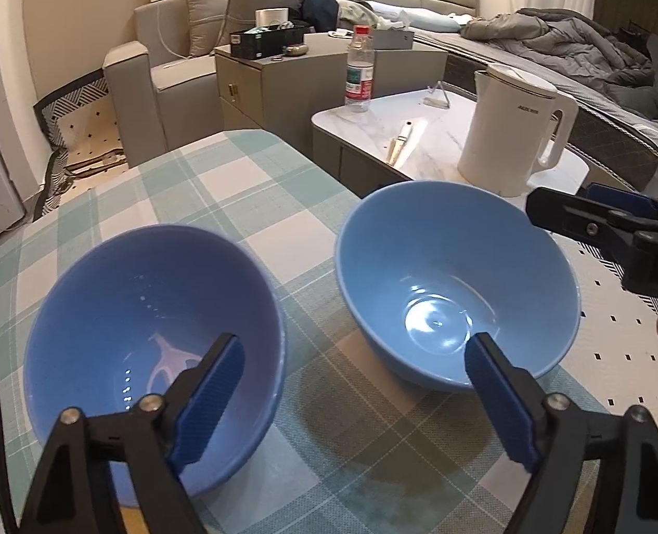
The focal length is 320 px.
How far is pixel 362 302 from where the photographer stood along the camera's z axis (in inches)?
7.99

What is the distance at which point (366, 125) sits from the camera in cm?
68.9

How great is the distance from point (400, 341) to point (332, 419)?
7.3cm

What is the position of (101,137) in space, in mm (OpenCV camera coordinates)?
(-1417, -754, 1470)

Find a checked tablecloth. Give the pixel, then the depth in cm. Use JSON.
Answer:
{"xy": [233, 194], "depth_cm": 36.4}

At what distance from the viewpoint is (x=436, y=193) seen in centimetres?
23.8

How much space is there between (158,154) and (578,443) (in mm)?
1469

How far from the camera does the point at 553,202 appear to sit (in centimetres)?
11.4

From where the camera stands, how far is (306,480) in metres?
0.174

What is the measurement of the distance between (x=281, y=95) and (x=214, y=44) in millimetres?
1047

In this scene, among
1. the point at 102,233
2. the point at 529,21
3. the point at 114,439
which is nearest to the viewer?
the point at 114,439

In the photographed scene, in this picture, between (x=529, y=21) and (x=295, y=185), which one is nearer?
(x=295, y=185)

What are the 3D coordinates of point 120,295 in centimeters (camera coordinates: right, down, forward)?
(-15.0, 2.2, 19.3)

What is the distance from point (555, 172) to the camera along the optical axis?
0.612 m

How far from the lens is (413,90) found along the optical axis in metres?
0.943

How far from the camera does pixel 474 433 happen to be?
0.190m

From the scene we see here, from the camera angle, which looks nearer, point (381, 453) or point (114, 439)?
point (114, 439)

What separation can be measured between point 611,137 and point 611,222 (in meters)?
1.310
